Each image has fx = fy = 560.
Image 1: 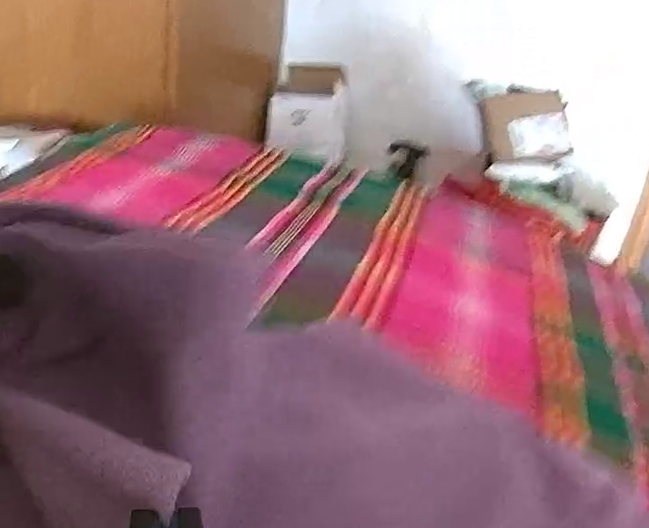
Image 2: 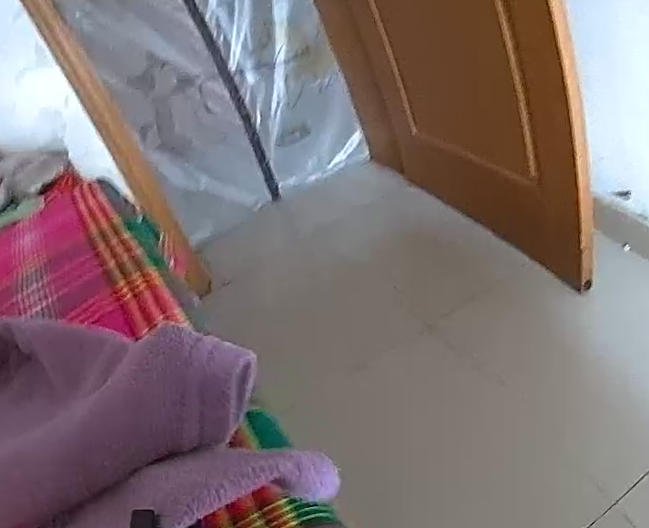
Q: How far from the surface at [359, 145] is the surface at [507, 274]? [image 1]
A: I'd say 1.064 m.
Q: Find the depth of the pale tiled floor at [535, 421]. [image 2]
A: About 1.023 m.
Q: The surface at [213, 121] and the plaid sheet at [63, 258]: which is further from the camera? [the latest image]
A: The surface at [213, 121] sits farther back.
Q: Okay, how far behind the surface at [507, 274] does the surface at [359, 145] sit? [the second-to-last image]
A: The surface at [359, 145] sits 1.018 m further back.
